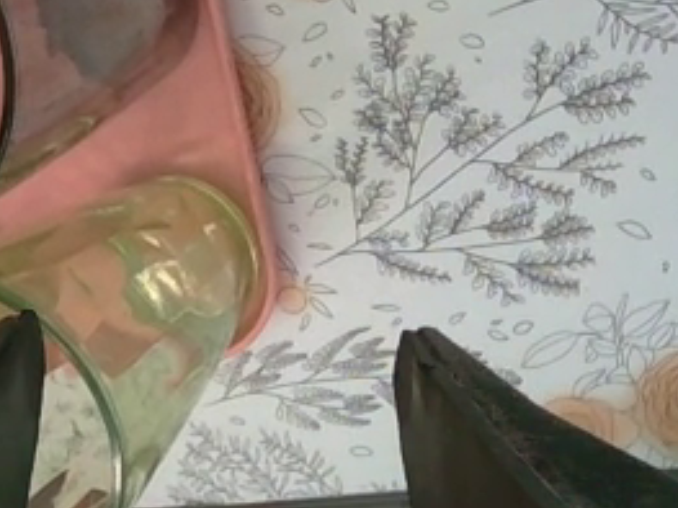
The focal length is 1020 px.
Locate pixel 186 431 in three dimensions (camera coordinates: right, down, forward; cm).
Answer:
(-5.9, 6.8, 38.6)

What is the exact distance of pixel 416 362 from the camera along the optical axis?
136mm

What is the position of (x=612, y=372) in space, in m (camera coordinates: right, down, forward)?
(0.087, 0.038, 0.339)

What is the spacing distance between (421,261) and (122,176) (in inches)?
4.25

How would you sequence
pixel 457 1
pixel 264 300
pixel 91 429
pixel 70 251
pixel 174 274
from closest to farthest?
pixel 91 429 < pixel 70 251 < pixel 174 274 < pixel 457 1 < pixel 264 300

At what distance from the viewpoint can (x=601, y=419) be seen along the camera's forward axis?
0.34 meters

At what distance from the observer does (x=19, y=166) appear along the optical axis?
0.22 meters

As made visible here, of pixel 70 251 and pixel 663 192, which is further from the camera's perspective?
pixel 663 192

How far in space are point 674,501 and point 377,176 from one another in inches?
10.01

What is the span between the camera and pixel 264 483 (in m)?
0.39

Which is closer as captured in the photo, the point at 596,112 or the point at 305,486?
the point at 596,112

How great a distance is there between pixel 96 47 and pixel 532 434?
0.17 meters

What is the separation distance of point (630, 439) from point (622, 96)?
113mm

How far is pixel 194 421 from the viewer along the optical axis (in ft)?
1.26

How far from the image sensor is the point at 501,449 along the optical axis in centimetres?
9.9

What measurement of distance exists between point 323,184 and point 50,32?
0.459 feet

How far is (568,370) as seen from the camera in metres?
0.34

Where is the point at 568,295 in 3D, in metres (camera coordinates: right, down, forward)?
(0.072, 0.013, 0.334)

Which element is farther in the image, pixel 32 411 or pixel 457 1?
pixel 457 1

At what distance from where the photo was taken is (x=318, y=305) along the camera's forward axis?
14.04 inches

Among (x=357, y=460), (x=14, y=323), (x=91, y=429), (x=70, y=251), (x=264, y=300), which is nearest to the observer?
(x=14, y=323)

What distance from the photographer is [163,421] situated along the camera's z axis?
25.1 centimetres
